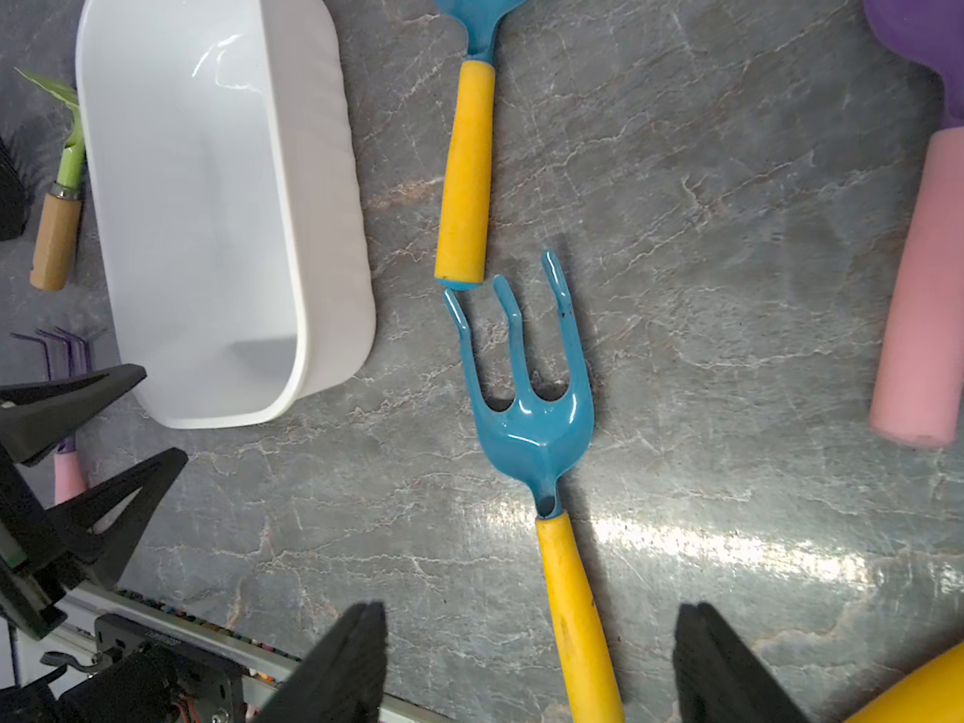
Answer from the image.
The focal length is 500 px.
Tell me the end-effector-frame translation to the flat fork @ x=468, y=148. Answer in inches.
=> Left: 1.2 inches, up: 2.4 inches, forward: 7.7 inches.
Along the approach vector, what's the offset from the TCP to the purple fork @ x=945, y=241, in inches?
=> 4.2 inches.
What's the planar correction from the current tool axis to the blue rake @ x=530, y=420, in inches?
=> Right: 0.1 inches, down: 2.1 inches.
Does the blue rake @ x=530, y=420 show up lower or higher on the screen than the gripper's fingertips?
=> Higher.
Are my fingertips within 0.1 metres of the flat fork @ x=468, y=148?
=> No.
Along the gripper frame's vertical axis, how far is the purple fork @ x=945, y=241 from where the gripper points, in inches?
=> Up: 1.7 inches.
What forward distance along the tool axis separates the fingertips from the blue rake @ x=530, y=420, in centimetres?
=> 14.8 centimetres.
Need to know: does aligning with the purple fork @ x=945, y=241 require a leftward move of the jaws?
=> No.
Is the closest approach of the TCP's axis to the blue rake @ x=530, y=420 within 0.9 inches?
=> No.
